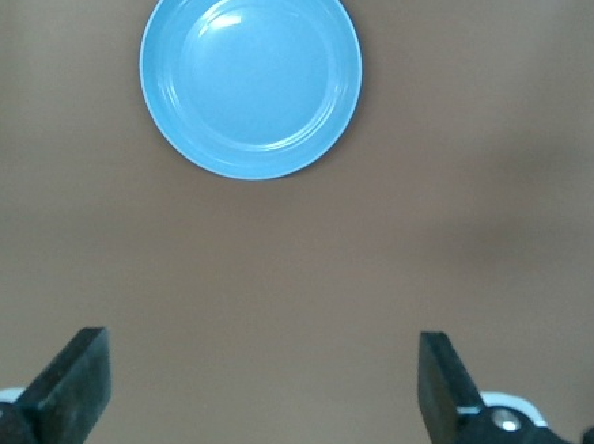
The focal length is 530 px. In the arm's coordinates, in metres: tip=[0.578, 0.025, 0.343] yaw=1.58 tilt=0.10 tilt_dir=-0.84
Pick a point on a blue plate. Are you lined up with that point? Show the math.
Blue plate: pixel (250, 49)
Where the gripper would land: (314, 153)
Offset right in the image ≈ -0.059 m
Offset up in the image ≈ 0.096 m
Image right, in the arm's axes = (cos(yaw), sin(yaw)) = (cos(1.58), sin(1.58)) = (-0.009, 1.000)
Image up, in the arm's axes = (-sin(yaw), cos(yaw)) = (-1.000, -0.009)
Move = offset right * image right + offset up * image up = -0.059 * (-0.009, 1.000) + 0.096 * (-1.000, -0.009) = (-0.095, -0.060) m
Goal = tip + move = (0.578, 0.025) + (-0.095, -0.060) = (0.483, -0.035) m
Length of the move = sqrt((-0.095)^2 + (-0.060)^2) = 0.112 m
Lined up (within 0.02 m)? 0.112 >= 0.02, so no
